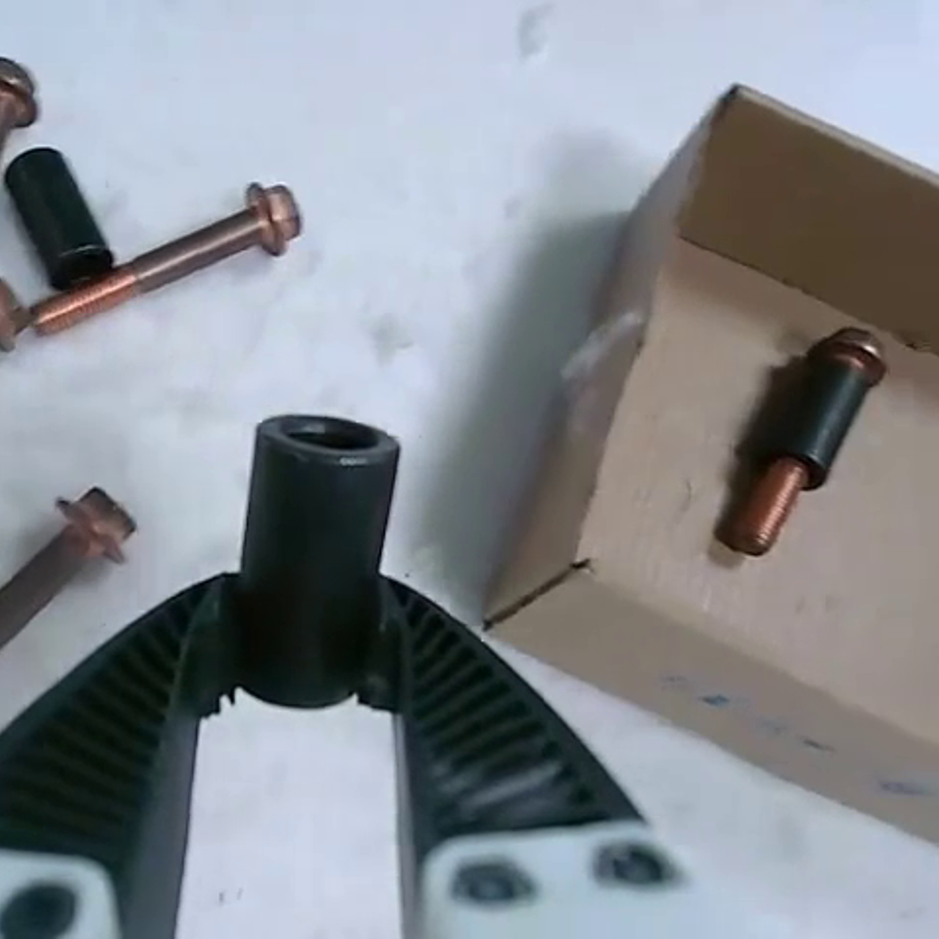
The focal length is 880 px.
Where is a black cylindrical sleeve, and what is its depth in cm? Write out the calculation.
Location: (321, 531)
Edge pixels: (295, 706), (331, 417)
Size in pixels = √((331 - 295)² + (706 - 417)²) = 291 px
Physical size ≈ 4.0 cm
Distance = focal length × physical size / size in pixels = 880 × 4.0 / 291 = 12.1 cm
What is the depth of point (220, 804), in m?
0.186
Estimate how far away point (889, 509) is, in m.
0.242
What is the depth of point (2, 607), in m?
0.186
